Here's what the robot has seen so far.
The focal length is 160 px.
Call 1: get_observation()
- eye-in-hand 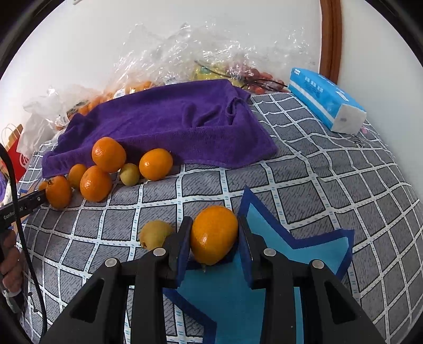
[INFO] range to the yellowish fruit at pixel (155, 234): 10.1cm
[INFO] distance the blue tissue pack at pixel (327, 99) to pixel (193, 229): 25.7cm
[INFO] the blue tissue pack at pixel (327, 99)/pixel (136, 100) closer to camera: The blue tissue pack at pixel (327, 99)
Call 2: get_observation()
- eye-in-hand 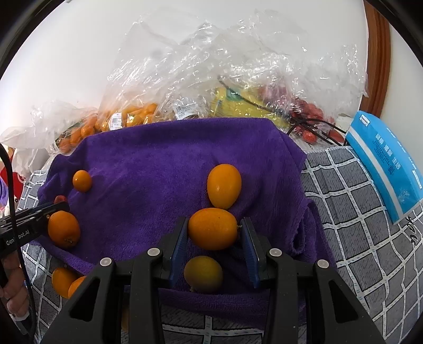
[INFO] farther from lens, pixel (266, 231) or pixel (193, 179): Pixel (193, 179)
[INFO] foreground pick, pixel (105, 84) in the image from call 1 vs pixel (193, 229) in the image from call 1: Pixel (193, 229) in the image from call 1
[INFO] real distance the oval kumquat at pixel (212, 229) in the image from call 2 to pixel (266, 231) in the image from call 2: 4.7cm
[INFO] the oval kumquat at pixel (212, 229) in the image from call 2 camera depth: 10.5cm
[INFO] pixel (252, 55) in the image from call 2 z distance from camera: 18.2cm
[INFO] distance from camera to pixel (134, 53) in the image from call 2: 21.2cm
